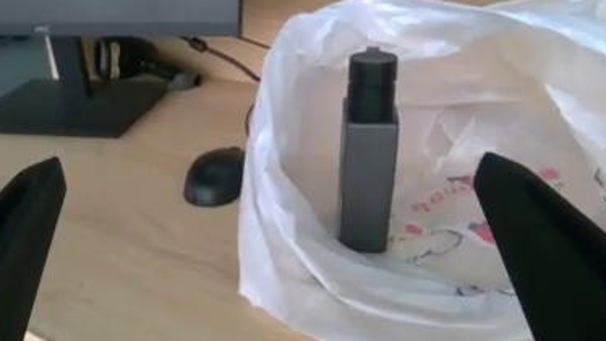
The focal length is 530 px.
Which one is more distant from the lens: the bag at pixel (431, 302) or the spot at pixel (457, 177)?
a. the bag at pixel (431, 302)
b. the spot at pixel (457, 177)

b. the spot at pixel (457, 177)

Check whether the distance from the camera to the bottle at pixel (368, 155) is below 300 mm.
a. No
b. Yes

a. No

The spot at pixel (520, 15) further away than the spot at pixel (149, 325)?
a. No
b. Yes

b. Yes

